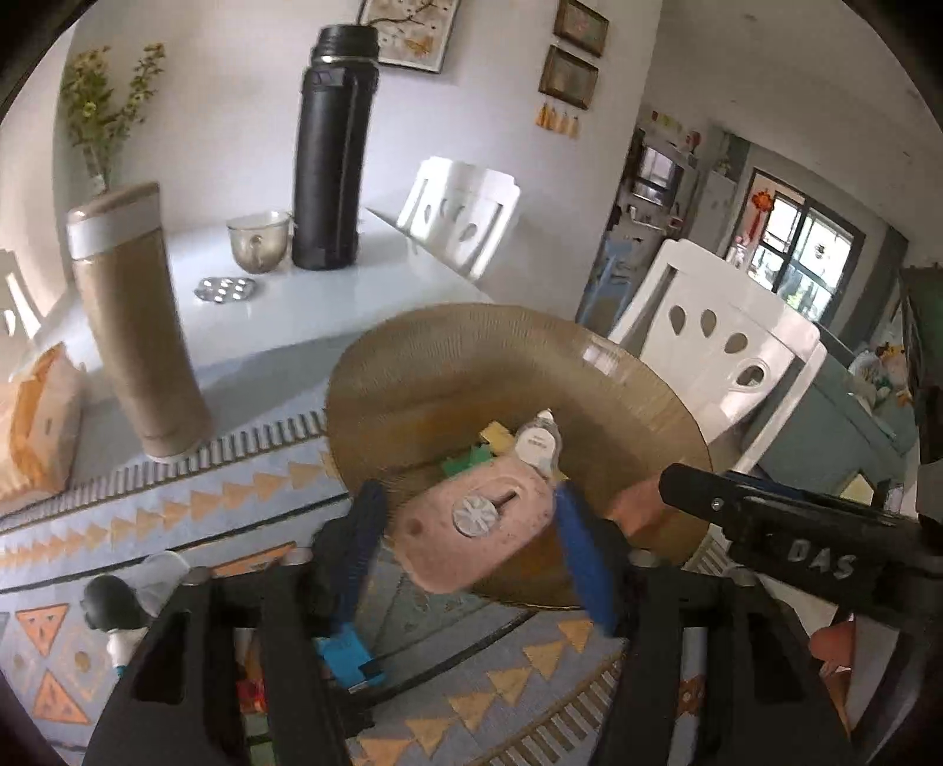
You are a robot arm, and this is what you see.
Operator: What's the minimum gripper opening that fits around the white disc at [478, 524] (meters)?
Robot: 0.014 meters.
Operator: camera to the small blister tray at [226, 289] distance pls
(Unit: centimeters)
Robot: 41.0 centimeters.
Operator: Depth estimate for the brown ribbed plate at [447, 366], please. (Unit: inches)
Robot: 12.5 inches.
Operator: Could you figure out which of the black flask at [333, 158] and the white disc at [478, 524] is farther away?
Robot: The black flask.
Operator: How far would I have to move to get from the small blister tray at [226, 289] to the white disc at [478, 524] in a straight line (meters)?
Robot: 0.490 meters.
